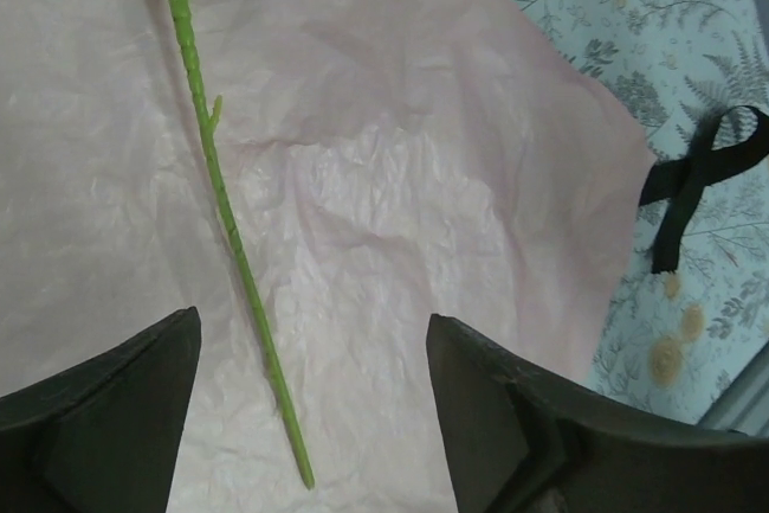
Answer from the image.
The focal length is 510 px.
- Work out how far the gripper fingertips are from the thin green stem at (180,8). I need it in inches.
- approx. 5.5 inches
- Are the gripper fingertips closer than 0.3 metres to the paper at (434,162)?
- yes
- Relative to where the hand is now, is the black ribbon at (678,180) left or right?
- right
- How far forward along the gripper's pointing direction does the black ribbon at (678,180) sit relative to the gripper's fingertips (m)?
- approx. 0.197 metres
